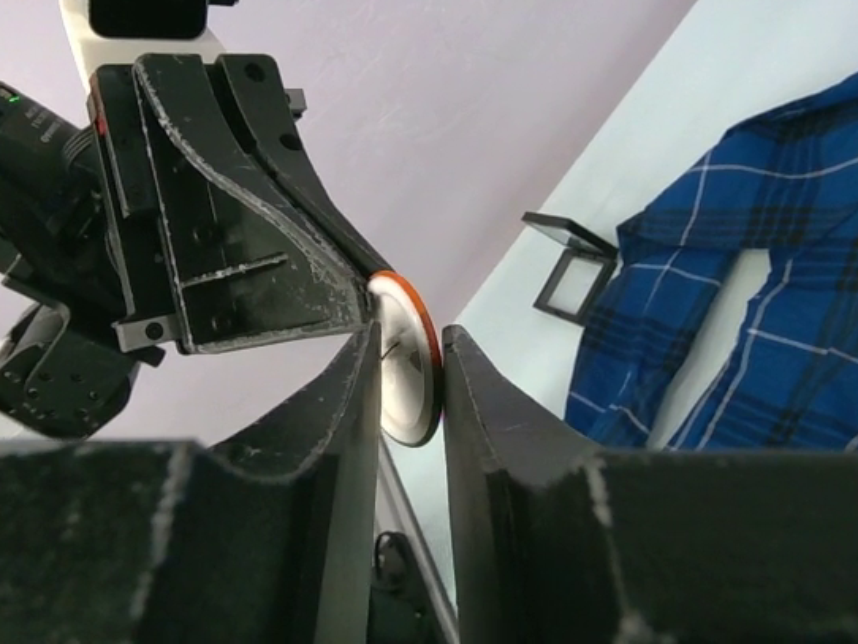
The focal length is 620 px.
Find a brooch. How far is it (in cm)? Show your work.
Location: (413, 367)
Opposite edges: (399, 275), (417, 447)
Span in pixels = √((417 - 399)² + (447 - 275)²) = 173 px
True span ≈ 4.0 cm
Depth = focal length · true span / span in pixels = 620 · 4.0 / 173 = 14.3 cm
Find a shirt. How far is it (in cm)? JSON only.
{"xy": [806, 282], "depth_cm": 38.7}
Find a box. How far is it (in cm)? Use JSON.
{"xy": [572, 269], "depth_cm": 59.0}
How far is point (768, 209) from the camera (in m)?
0.418
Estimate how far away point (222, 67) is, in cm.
20.7
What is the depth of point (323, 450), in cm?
7.6
